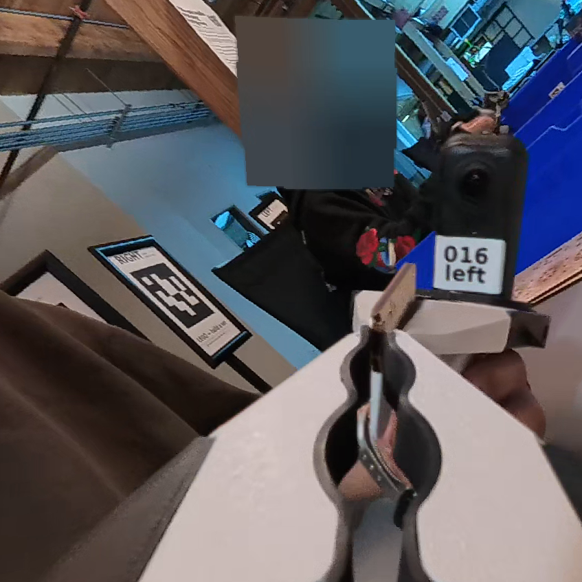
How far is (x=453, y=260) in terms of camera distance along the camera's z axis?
302 millimetres

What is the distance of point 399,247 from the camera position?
1281 millimetres

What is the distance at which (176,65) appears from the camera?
2.212 metres

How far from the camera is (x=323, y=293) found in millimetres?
1506

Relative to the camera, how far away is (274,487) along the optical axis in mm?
82

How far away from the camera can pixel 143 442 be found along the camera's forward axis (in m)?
0.409

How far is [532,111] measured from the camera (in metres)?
1.484

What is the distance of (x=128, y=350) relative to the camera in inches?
19.11
